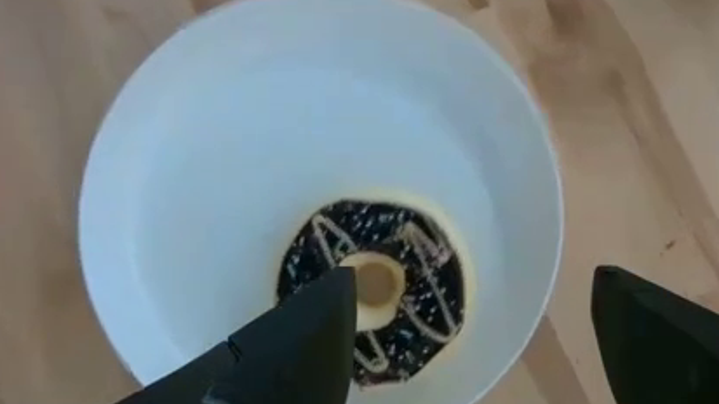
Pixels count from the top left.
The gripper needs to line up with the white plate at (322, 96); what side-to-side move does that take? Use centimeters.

left 6.1

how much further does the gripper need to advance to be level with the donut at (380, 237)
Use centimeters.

10.3

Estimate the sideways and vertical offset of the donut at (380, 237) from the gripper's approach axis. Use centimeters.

left 3.1, down 3.4

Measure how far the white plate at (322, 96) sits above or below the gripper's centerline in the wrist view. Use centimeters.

up 1.0

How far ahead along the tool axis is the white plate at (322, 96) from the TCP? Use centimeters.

16.0

